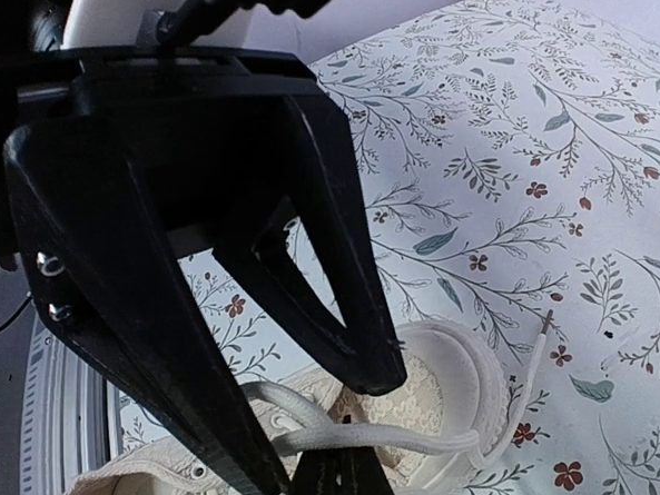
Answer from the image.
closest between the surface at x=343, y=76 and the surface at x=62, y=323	The surface at x=62, y=323.
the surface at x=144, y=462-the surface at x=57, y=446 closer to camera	The surface at x=144, y=462.
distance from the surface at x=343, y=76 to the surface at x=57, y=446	0.535 meters.
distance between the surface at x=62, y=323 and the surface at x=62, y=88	0.056 meters.
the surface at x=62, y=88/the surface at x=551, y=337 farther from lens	The surface at x=551, y=337.
